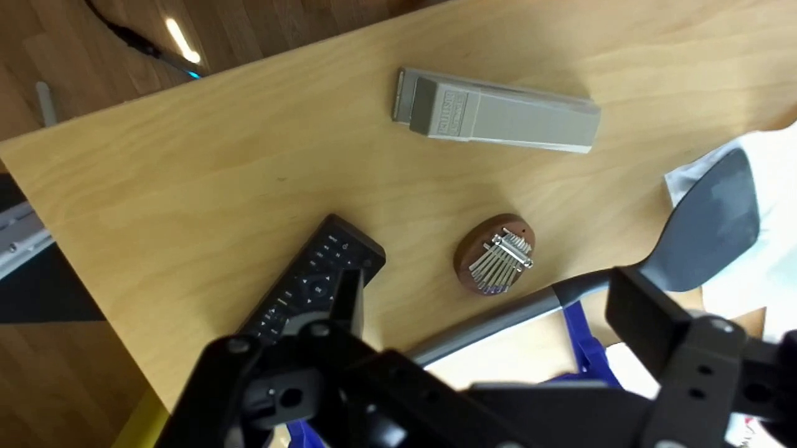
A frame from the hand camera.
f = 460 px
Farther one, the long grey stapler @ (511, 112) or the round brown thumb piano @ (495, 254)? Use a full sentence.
In terms of distance to the camera, between the long grey stapler @ (511, 112) and the round brown thumb piano @ (495, 254) the larger belongs to the round brown thumb piano.
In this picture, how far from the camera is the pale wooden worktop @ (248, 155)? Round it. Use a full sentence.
The camera is separated from the pale wooden worktop @ (248, 155) by 33 cm.
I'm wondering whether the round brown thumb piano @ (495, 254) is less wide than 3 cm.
No
